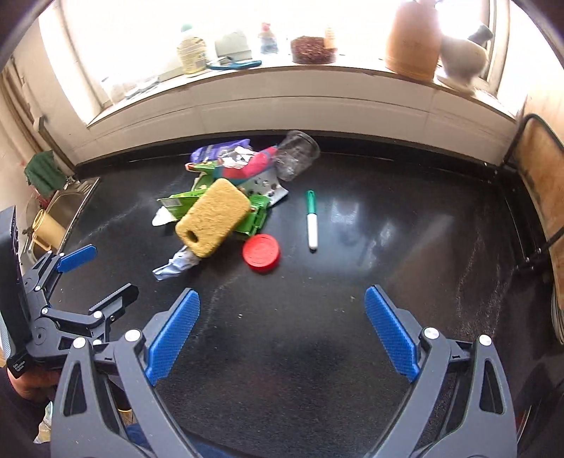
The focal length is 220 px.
Q: Roughly how far is the spot at (97, 218) from the spot at (326, 304) in the actual scene? Measure in inches. Answer in JSON.
A: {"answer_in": 22.5}
Q: How far is the spot at (226, 256) from me, looking through this camera? Measure in inches. Answer in JSON.
A: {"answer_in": 12.2}
Q: In this picture, how far from the camera is the spot at (385, 200)? Measure in inches. Answer in JSON.
A: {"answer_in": 12.8}
Q: So how far away from us is the spot at (97, 218) in this picture? Measure in inches. Answer in JSON.
A: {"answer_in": 16.2}
Q: What's the straight distance from the spot at (385, 200) over to the spot at (361, 344)? Measure in inches. Answer in JSON.
A: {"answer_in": 8.8}
Q: does the spot at (150, 199) exceed 30 inches in distance from the camera
Answer in JSON.
A: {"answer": false}
